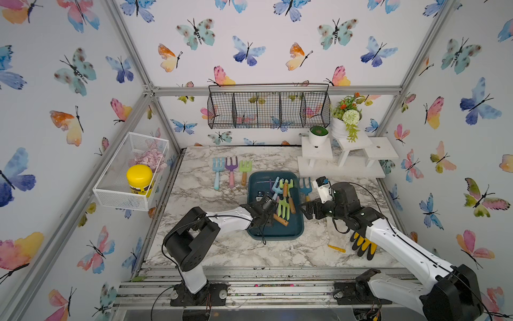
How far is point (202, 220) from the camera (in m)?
0.519
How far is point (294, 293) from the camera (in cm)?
76.5
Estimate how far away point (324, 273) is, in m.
0.822
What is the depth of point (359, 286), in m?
0.663
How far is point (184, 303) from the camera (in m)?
0.734
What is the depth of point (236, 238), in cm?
89.6
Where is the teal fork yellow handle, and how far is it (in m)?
(305, 189), 1.059 m
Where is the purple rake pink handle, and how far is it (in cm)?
(231, 175), 110.2 cm
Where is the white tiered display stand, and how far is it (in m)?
(355, 164), 1.132 m
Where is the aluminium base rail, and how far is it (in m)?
(277, 288), 0.781 m
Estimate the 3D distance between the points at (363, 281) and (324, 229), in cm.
28.5
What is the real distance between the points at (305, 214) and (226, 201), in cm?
44.5
